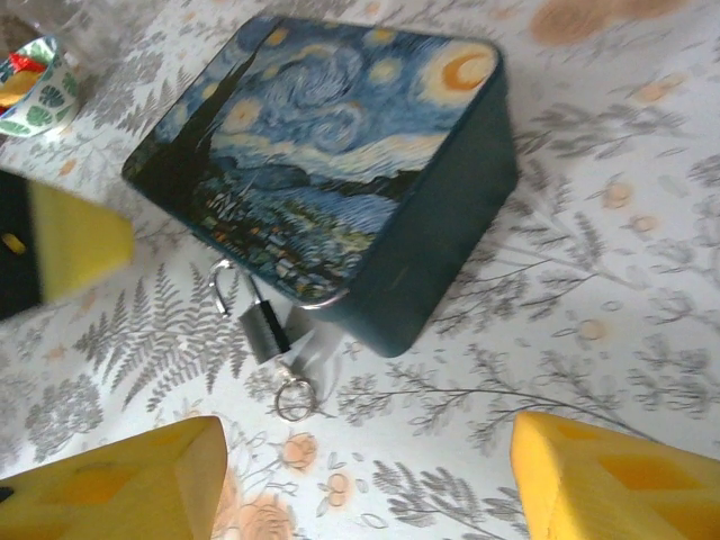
The distance between the lens and the spot at 653,383 is seven inches.
Between the spot at 379,42 and the spot at 653,383, the distance is seven inches.
When the spot at 430,129 and the spot at 379,42 are compared by distance to the camera, the closer is the spot at 430,129.
The vector from the spot at 300,43 to the spot at 489,383 has a length of eight inches.
Out of the spot at 300,43 and the spot at 550,345, the one further from the camera is the spot at 300,43.
